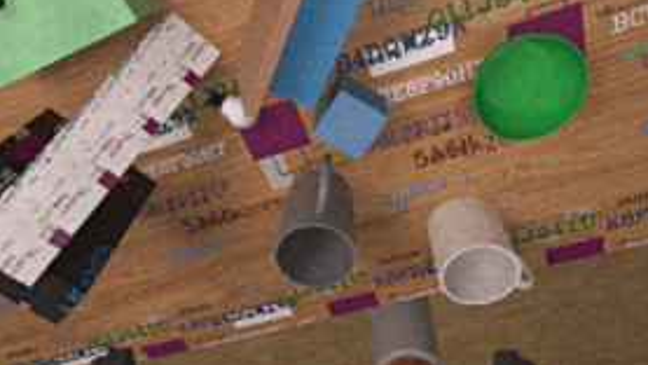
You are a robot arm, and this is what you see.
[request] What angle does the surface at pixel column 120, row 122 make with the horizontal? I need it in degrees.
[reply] 46 degrees
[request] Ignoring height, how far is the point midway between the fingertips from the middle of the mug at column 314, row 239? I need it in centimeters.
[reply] 17 cm
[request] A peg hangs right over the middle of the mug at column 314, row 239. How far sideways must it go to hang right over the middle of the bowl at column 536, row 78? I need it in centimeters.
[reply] 23 cm
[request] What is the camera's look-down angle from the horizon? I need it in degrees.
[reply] 58 degrees
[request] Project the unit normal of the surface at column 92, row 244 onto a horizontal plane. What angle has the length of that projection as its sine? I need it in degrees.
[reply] 90 degrees
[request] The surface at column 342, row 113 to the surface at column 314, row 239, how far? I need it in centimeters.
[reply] 16 cm
